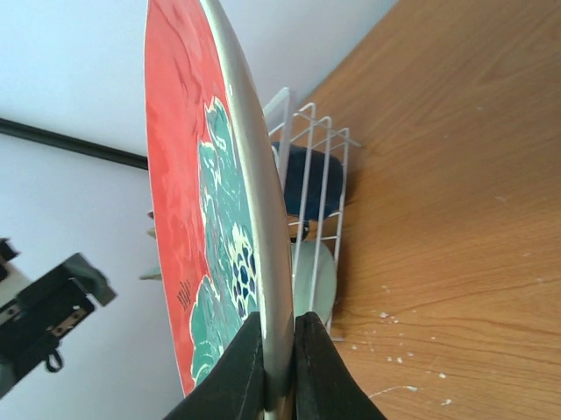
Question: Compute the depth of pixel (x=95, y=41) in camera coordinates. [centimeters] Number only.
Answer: 55.0

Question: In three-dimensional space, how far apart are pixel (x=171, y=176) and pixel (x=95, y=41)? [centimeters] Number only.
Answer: 47.8

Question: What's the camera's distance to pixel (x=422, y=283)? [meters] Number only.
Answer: 0.303

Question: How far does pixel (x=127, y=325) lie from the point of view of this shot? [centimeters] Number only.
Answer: 84.4

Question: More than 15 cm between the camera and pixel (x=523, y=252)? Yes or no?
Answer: Yes.

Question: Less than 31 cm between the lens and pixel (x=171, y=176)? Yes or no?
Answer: Yes.

